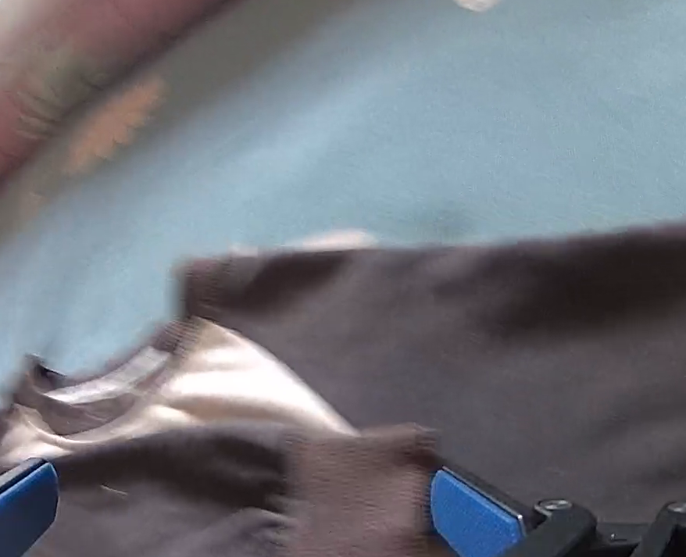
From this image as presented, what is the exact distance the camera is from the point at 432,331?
199mm

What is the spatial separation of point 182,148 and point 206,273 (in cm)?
14.7

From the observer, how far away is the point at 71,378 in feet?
0.857

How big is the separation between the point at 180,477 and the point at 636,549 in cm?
16.0

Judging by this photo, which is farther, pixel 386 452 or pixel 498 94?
pixel 498 94

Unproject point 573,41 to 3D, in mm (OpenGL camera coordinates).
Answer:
(125, 125, -273)

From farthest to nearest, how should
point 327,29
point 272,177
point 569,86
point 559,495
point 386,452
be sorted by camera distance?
point 327,29 → point 272,177 → point 569,86 → point 386,452 → point 559,495

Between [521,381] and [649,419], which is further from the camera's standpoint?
[521,381]

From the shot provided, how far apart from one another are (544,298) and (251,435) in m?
0.107

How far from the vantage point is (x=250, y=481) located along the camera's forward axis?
7.12 inches

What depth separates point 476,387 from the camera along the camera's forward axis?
179mm

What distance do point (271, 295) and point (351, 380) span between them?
5.6 centimetres

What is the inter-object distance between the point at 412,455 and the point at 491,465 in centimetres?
2.4

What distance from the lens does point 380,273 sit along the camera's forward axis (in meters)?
0.223

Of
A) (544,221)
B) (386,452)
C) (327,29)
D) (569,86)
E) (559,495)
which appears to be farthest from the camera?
(327,29)

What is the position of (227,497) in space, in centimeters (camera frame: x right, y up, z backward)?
(-3.7, -7.3, -18.3)

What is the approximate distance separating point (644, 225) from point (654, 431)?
76 mm

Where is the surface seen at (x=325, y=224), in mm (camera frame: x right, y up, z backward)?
(-8, 24, -260)

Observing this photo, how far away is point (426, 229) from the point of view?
233mm

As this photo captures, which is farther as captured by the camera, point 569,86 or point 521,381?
point 569,86

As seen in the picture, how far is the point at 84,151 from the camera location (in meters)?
0.439

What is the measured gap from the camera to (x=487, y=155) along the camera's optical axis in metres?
0.245

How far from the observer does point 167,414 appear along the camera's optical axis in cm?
21.2
